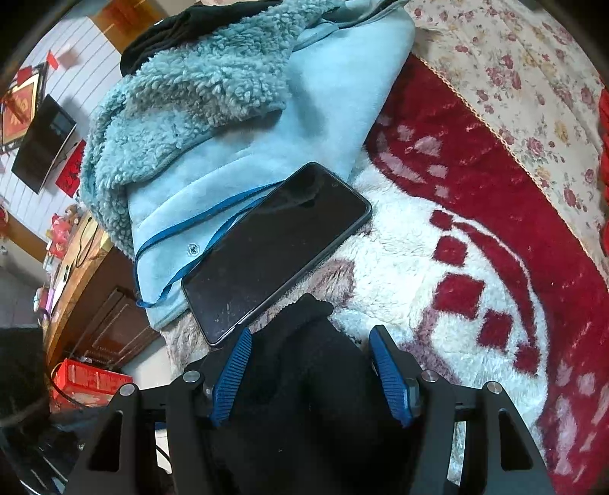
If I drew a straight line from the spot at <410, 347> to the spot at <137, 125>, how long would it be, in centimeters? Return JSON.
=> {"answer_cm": 29.2}
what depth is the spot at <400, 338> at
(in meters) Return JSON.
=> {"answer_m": 0.118}
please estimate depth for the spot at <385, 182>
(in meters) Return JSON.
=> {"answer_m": 0.175}
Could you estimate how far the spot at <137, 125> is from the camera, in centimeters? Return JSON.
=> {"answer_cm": 15.3}
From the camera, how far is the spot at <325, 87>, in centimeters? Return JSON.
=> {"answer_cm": 15.8}
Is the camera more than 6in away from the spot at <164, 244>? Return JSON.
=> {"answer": true}
